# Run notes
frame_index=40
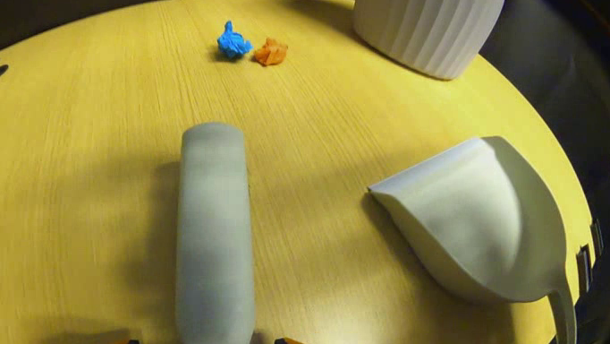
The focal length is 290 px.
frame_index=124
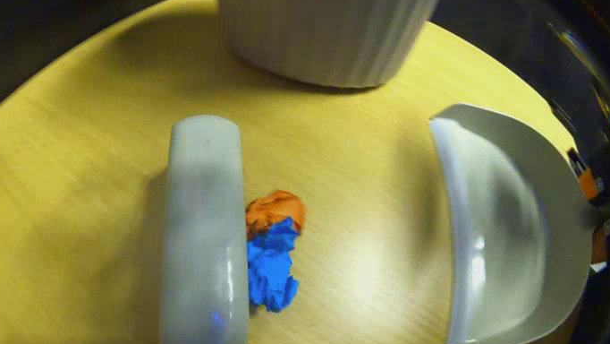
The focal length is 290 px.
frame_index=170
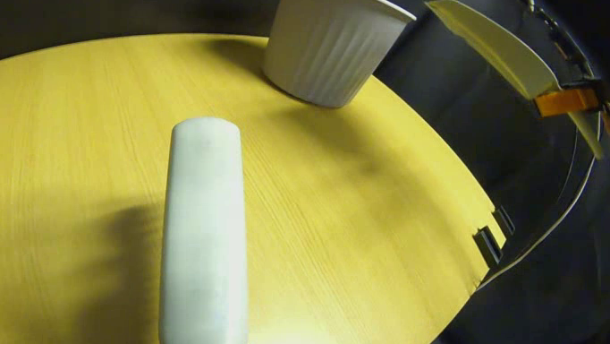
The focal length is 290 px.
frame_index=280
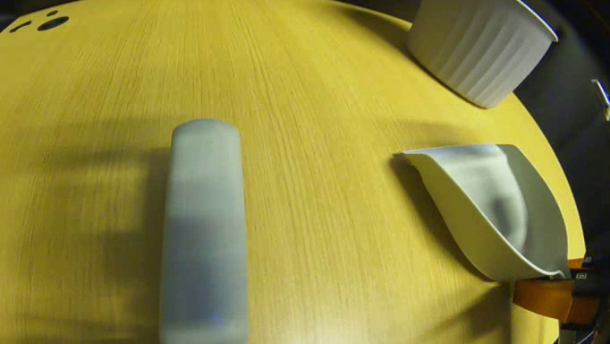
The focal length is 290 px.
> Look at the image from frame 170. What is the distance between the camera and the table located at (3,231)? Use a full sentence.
The table located at (3,231) has a depth from the camera of 125 millimeters.
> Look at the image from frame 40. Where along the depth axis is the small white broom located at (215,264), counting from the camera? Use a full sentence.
Along the camera's viewing axis, the small white broom located at (215,264) is 114 millimeters out.
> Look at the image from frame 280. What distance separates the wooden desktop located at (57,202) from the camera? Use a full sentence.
The distance between the lens and the wooden desktop located at (57,202) is 130 millimeters.
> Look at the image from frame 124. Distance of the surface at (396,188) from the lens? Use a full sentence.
The camera sees the surface at (396,188) at a depth of 204 millimeters.
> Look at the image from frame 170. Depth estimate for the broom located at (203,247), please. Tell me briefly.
The depth of the broom located at (203,247) is 102 millimeters.
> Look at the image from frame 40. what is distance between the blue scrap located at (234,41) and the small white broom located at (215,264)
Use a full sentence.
The straight-line distance between the blue scrap located at (234,41) and the small white broom located at (215,264) is 267 millimeters.
